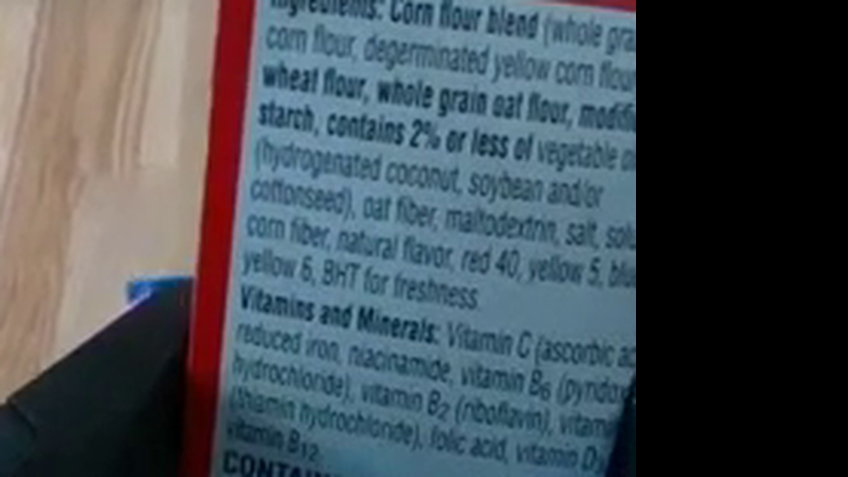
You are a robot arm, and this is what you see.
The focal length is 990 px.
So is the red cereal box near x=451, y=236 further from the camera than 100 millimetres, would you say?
Nope.
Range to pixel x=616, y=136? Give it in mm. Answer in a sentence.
The range from the camera to pixel x=616, y=136 is 75 millimetres.
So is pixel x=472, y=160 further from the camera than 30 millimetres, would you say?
Yep.
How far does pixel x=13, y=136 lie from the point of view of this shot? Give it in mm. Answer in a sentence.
The depth at pixel x=13, y=136 is 452 millimetres.
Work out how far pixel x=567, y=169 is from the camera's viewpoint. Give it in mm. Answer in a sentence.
In this image, the depth of pixel x=567, y=169 is roughly 76 millimetres.
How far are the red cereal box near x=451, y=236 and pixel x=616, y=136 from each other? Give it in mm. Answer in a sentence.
In the real scene, the red cereal box near x=451, y=236 and pixel x=616, y=136 are separated by 15 millimetres, point to point.
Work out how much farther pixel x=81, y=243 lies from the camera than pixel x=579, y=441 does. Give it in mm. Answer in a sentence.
The depth of pixel x=81, y=243 exceeds that of pixel x=579, y=441 by 339 millimetres.
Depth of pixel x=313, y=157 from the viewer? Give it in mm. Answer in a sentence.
The distance from the camera to pixel x=313, y=157 is 75 millimetres.
